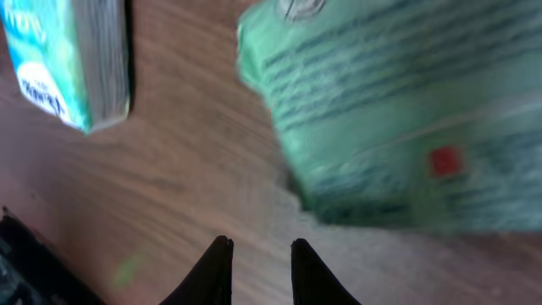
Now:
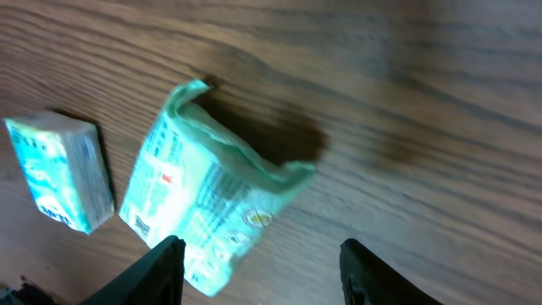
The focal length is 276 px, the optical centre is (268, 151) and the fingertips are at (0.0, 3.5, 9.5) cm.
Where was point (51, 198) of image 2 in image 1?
[38, 66]
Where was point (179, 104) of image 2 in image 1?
out of view
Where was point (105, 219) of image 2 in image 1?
[114, 121]
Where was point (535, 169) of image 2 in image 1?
out of view
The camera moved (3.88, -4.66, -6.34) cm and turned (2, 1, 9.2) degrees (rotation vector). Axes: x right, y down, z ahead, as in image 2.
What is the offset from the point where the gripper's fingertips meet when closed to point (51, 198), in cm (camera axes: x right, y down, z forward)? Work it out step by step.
Same point in image 1: (38, 66)
Lens distortion: small
Corrected for the turn = (38, 66) rotated by (-2, -1, -9.2) degrees = (22, 114)
Parallax in y = 114 - 198 = -84 px
Pixels from centre = 114 - 151 = -37 px
Depth = (focal length × move down - pixels from centre × move ahead) / parallax = (276 × (-4.66) - (-37) × (-6.34)) / (-84) = (-1286.16 - 234.58) / (-84) = -1520.74 / (-84) = 18.1 cm
Right of the camera ≈ -14.5 cm
Down from the camera ≈ 3.1 cm
Offset = (right, down, depth) - fingertips = (-14.5, 3.1, 18.1) - (0.0, 3.5, 9.5) = (-14.5, -0.4, 8.6) cm
Between the fingers? no
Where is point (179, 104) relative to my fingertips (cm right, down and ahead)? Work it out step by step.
Same point in image 1: out of view, so can't triangulate
Depth by eye ≈ 11.3 cm
Right of the camera = (x - centre x) × depth / focal length = (179 - 268) × 11.3 / 276 = -3.6 cm
Down from the camera = (y - centre y) × depth / focal length = (104 - 151) × 11.3 / 276 = -1.9 cm
Offset = (right, down, depth) - fingertips = (-3.6, -1.9, 11.3) - (0.0, 3.5, 9.5) = (-3.6, -5.4, 1.8) cm
Between the fingers? no
